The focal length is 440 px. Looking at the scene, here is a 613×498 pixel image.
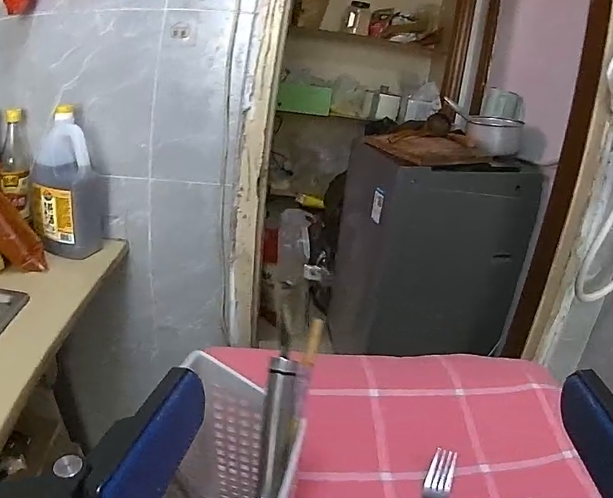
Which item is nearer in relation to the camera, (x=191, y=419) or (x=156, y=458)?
(x=156, y=458)

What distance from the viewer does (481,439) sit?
1.352 ft

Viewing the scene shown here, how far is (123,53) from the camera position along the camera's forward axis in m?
0.662

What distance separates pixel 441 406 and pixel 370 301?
87.4 cm

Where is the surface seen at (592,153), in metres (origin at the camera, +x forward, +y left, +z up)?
(0.790, -0.603, 0.208)

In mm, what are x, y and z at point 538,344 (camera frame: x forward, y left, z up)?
(966, -562, -239)

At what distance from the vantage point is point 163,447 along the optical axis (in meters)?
0.090

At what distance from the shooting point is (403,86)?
2.004 m

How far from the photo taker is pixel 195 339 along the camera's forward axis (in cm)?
87.9

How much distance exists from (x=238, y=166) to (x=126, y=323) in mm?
398

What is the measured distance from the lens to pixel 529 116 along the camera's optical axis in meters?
1.340

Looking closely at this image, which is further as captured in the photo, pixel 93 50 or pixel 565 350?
pixel 565 350

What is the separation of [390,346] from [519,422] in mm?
936

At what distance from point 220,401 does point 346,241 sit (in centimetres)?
133.3

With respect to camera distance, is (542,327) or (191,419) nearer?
(191,419)

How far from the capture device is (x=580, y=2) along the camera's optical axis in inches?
39.49

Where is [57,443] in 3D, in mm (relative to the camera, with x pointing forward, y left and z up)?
(775, 548, -404)

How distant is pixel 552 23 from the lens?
3.833 ft

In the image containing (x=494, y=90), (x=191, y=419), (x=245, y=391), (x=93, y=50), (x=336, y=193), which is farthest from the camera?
(x=336, y=193)

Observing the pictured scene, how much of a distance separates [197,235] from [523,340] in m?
0.820

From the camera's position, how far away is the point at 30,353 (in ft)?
1.510

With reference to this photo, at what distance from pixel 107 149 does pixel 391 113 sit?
1464 millimetres

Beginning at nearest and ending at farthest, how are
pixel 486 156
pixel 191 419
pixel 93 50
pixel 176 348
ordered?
pixel 191 419
pixel 93 50
pixel 176 348
pixel 486 156
